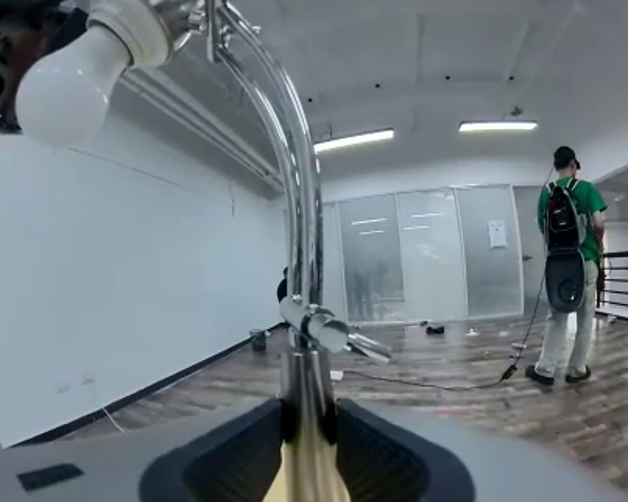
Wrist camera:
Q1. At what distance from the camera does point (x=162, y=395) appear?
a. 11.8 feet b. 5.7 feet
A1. b

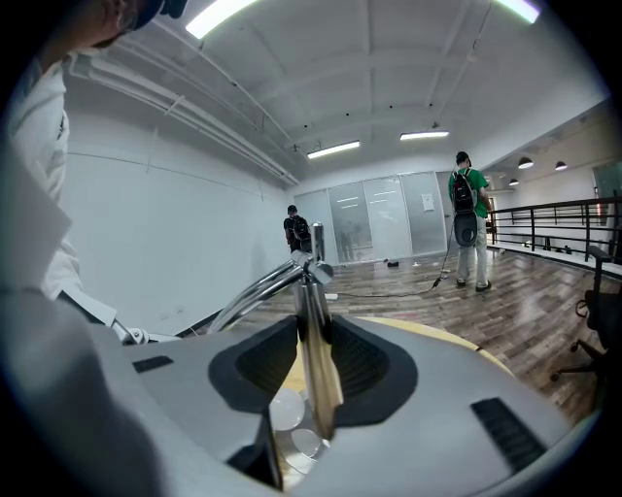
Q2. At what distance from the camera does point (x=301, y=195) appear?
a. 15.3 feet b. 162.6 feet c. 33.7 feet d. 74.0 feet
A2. a

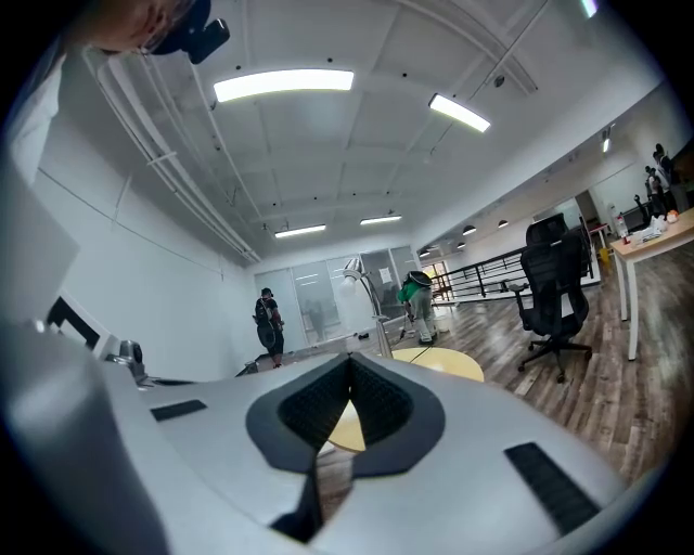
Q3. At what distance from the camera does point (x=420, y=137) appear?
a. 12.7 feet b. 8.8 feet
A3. b

